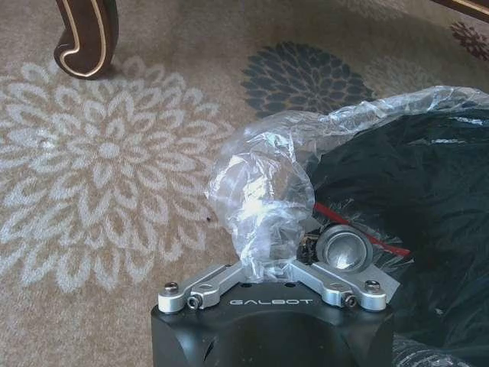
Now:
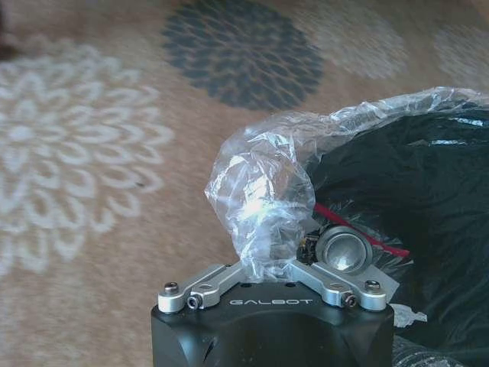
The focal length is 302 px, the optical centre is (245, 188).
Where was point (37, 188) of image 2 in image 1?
[117, 206]
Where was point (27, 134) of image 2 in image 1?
[114, 151]
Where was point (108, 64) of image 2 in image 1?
[193, 95]
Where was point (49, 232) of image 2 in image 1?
[122, 252]
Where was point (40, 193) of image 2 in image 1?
[119, 211]
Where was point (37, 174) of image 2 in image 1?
[119, 193]
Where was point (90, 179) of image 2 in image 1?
[164, 205]
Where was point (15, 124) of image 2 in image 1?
[106, 140]
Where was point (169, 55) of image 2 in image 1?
[247, 94]
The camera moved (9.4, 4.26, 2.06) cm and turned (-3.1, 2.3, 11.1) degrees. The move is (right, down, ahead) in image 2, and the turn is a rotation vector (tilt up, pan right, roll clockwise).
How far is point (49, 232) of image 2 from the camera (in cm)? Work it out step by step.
In image 1: (122, 252)
Lens distortion: small
Corrected for the turn = (122, 252) rotated by (3.1, -2.3, -11.1) degrees = (123, 260)
Parallax in x = 123 - 49 = 74 px
Pixels from centre = 123 - 245 = -122 px
Depth = (focal length * move right - pixels from centre * move ahead) / parallax = (302 * 9.4 - (-122) * 2.06) / 74 = (2838.8 - (-251.32)) / 74 = 3090.12 / 74 = 41.8 cm
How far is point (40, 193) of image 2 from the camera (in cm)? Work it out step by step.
In image 1: (119, 211)
Lens distortion: small
Corrected for the turn = (119, 211) rotated by (3.1, -2.3, -11.1) degrees = (111, 220)
Parallax in x = 111 - 40 = 71 px
Pixels from centre = 111 - 245 = -134 px
Depth = (focal length * move right - pixels from centre * move ahead) / parallax = (302 * 9.4 - (-134) * 2.06) / 71 = (2838.8 - (-276.04)) / 71 = 3114.84 / 71 = 43.9 cm
